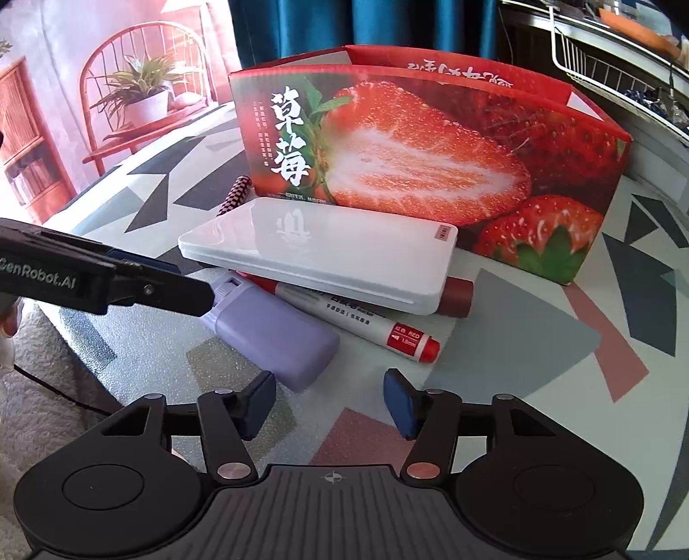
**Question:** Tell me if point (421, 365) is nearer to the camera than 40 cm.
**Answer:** Yes

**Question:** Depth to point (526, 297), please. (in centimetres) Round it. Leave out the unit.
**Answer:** 20

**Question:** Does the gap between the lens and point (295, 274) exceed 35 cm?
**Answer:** No

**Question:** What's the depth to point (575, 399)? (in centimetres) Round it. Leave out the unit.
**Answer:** 14

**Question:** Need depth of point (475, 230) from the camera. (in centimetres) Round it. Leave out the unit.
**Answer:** 21

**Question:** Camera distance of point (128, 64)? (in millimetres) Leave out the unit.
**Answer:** 586

